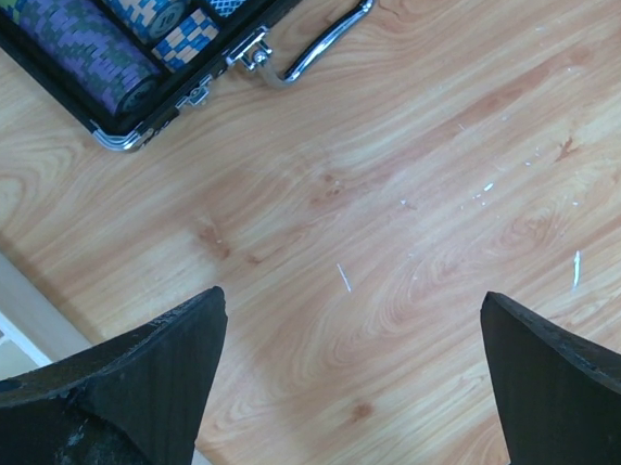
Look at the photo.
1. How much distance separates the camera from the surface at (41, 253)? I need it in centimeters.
31.8 cm
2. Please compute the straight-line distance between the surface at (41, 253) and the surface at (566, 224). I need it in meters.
0.383 m
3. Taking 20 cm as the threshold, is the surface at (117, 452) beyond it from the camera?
no
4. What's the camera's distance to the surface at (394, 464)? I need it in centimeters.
35.8 cm
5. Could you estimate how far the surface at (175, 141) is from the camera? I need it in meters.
0.324 m
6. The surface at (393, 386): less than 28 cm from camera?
no
